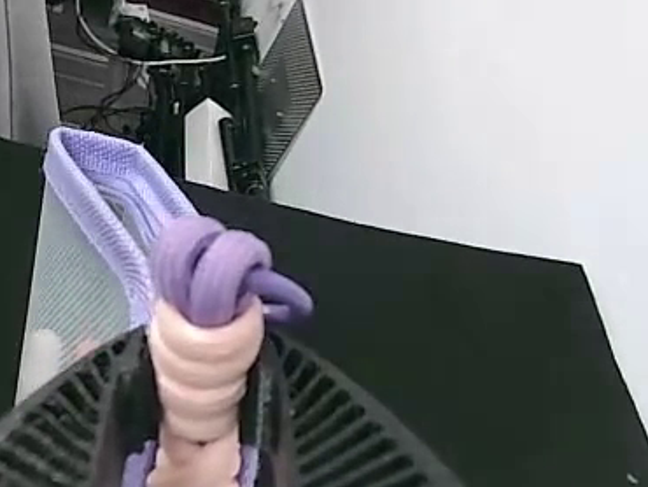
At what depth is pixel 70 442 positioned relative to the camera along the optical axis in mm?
102

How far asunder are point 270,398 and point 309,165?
1151 mm

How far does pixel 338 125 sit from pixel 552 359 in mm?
666

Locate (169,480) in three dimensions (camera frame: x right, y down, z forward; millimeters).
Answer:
(-26, 40, 136)

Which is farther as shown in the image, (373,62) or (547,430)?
(373,62)

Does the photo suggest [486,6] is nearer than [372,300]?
No

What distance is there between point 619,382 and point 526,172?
0.821ft

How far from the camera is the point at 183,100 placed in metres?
1.535

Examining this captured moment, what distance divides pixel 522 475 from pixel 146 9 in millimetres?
1495

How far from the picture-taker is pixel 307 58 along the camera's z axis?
1.321m

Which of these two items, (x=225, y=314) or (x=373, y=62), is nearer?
(x=225, y=314)

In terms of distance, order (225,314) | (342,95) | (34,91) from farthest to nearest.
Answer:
(342,95), (34,91), (225,314)

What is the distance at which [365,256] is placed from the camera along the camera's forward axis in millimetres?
568

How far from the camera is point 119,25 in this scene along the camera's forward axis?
168.1 cm

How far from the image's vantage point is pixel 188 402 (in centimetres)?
12.5

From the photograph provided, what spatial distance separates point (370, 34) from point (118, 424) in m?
1.062

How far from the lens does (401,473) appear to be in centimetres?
9.9

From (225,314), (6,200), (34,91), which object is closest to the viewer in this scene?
(225,314)

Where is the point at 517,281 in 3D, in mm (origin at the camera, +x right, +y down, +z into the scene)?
(146, 28, 621)

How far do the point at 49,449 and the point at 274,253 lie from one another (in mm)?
433

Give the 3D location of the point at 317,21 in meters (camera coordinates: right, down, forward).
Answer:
(-0.010, -0.364, 1.295)

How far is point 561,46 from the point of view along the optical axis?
754 millimetres

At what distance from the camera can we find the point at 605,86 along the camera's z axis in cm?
69.4
